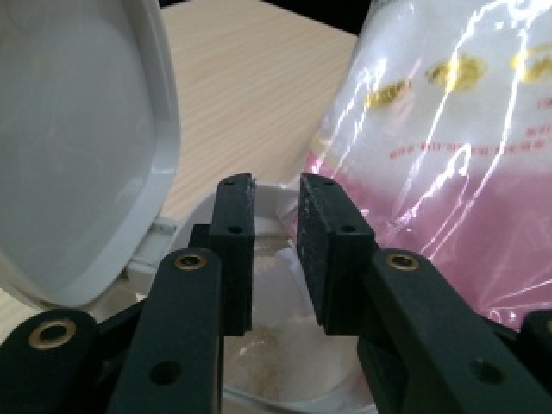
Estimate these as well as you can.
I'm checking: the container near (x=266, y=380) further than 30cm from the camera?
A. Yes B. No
B.
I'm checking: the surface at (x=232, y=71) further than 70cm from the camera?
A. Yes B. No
B.
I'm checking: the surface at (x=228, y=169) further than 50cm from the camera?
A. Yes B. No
B.
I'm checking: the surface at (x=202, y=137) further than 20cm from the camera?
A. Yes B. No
A.
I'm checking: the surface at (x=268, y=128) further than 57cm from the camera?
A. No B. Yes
A.
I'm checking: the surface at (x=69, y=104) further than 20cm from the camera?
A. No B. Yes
A.
